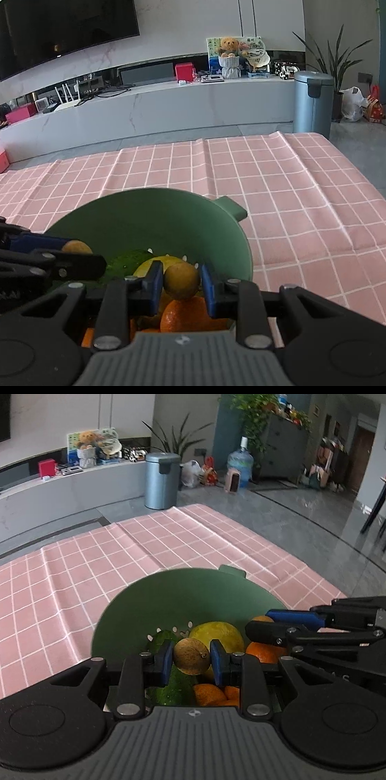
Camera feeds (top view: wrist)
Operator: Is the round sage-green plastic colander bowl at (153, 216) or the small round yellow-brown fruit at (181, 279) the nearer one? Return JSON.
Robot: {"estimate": "small round yellow-brown fruit"}
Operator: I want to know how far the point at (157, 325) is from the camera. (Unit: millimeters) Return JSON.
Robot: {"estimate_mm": 175}
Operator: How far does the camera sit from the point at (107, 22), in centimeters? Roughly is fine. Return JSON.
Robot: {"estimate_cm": 139}
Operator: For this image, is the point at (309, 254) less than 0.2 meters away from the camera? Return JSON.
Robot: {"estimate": false}
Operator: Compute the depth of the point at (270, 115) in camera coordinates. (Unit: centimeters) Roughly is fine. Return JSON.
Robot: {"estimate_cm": 164}
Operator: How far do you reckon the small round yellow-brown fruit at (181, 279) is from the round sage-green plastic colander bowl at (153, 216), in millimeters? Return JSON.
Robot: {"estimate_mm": 132}
